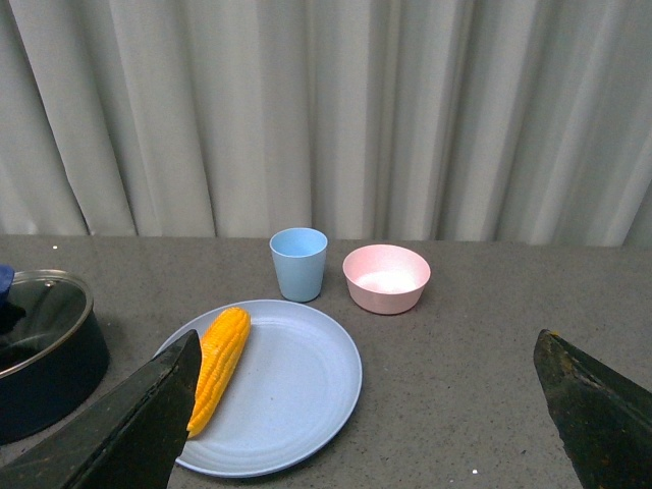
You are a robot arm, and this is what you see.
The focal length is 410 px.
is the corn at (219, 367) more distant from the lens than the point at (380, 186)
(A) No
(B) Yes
(A) No
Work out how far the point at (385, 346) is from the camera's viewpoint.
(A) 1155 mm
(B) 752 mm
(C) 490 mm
(C) 490 mm
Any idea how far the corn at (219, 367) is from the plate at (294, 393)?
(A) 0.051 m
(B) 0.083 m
(B) 0.083 m
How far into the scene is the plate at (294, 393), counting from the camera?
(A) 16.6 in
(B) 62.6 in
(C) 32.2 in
(A) 16.6 in
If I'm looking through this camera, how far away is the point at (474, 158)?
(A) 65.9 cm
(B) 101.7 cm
(A) 65.9 cm
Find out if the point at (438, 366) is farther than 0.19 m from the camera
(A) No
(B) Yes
(B) Yes
